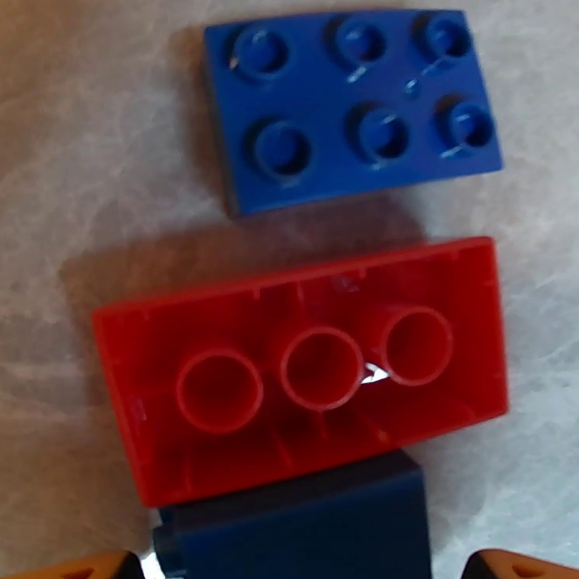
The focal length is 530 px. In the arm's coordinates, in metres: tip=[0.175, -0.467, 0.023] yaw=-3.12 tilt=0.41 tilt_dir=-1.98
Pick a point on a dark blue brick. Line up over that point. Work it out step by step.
Dark blue brick: at (308, 563)
Where the gripper would land: (262, 552)
Error right in the image ~ 0.003 m
Error up in the image ~ 0.010 m, after correcting for the viewing angle (in raw pixels, the point is below the landing spot)
Image right, in the arm's axes = (cos(yaw), sin(yaw)) = (cos(-3.12), sin(-3.12)) = (-1.000, -0.022)
Image up, in the arm's axes = (-sin(yaw), cos(yaw)) = (0.022, -1.000)
Move = error right * image right + error up * image up = 0.003 * (-1.000, -0.022) + 0.010 * (0.022, -1.000) = (-0.003, -0.010) m
New position = tip + move = (0.175, -0.467) + (-0.003, -0.010) = (0.172, -0.477) m
Distance to move = sqrt((-0.003)**2 + (-0.010)**2) = 0.010 m
Lined up already (within 0.02 m)? 0.010 < 0.02, so yes
